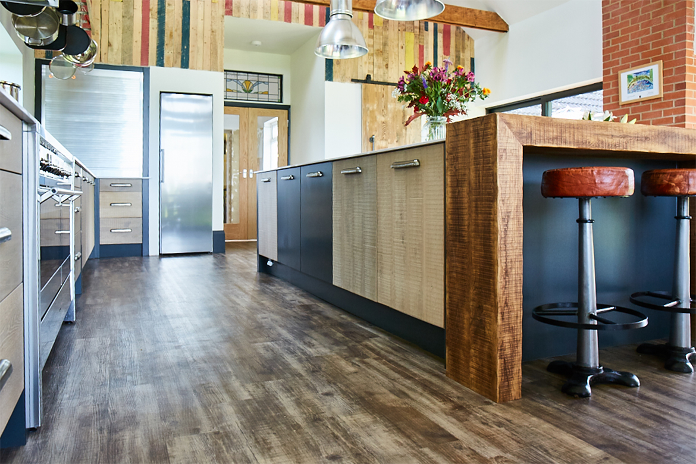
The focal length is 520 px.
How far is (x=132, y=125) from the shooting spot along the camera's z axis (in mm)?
5797

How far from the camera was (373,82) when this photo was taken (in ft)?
23.6

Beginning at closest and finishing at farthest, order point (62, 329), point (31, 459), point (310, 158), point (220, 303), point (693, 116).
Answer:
point (31, 459)
point (62, 329)
point (220, 303)
point (693, 116)
point (310, 158)

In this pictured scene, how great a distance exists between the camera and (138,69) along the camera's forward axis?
582cm

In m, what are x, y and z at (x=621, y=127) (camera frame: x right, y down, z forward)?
(0.96, -0.37, 1.84)

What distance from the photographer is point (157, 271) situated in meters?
4.52

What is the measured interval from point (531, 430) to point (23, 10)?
9.09 ft

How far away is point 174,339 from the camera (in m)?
2.30

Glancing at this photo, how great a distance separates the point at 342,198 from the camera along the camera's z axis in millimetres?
2781

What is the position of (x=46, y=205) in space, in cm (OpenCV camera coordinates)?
(-96, -8, 166)

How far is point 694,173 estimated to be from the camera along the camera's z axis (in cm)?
189

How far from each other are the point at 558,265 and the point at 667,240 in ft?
2.29

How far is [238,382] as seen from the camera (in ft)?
5.76

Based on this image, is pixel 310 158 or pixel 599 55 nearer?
pixel 599 55

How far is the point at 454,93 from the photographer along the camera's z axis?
8.76 feet

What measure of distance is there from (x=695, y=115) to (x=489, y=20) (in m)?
3.43

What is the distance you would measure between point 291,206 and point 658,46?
3.75 metres

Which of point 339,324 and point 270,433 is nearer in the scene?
point 270,433

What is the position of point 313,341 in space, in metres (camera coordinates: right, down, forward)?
(-0.15, 0.47, 2.28)

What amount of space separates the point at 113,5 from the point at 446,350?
223 inches

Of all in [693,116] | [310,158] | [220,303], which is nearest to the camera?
[220,303]

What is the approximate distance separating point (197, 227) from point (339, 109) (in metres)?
2.46

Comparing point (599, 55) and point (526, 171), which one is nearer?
point (526, 171)
